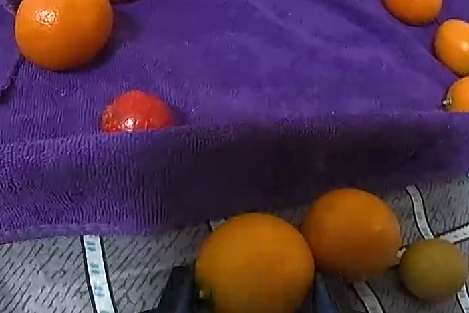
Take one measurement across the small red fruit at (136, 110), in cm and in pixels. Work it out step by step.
Actual size ≈ 2.2 cm
Edges: (103, 112), (169, 109)
Apparent size = √((169 − 103)² + (112 − 109)²) = 66 px
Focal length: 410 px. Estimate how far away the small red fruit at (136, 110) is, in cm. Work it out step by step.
Depth = focal length × actual size ÷ apparent size = 410 × 2.2 ÷ 66 = 13.7 cm
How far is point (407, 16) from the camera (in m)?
0.232
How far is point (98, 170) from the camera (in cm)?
10.6
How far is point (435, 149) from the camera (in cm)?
15.0
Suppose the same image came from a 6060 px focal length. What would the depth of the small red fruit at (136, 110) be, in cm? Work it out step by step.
Depth = focal length × actual size ÷ apparent size = 6060 × 2.2 ÷ 66 = 202.0 cm
